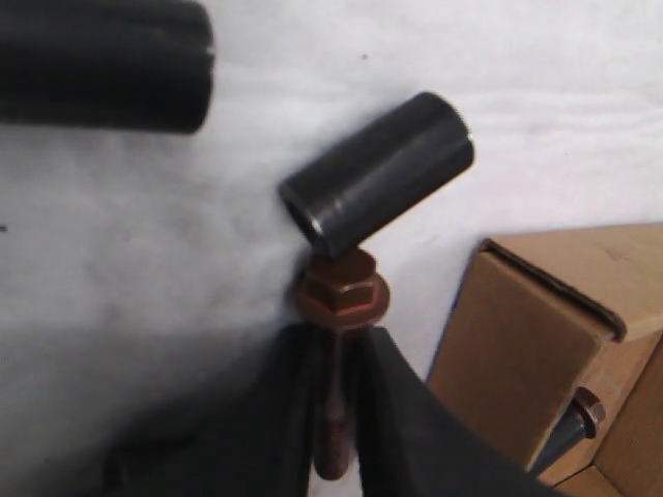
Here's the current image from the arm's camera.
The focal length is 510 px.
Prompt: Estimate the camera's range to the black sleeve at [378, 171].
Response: Around 8.7 cm.

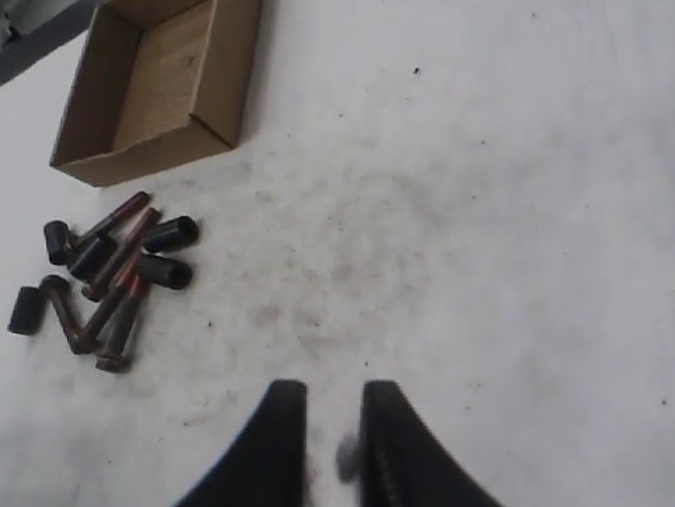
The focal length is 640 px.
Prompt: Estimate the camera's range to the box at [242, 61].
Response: Around 42.4 cm.

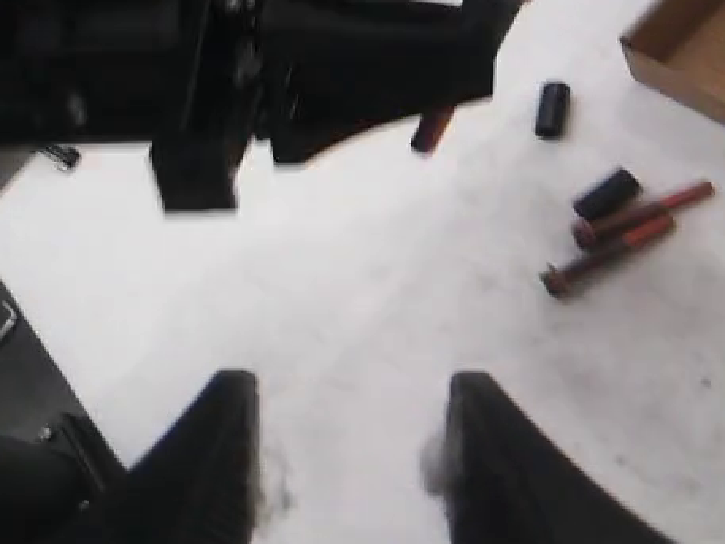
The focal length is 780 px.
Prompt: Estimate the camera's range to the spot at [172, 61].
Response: Around 22.4 cm.

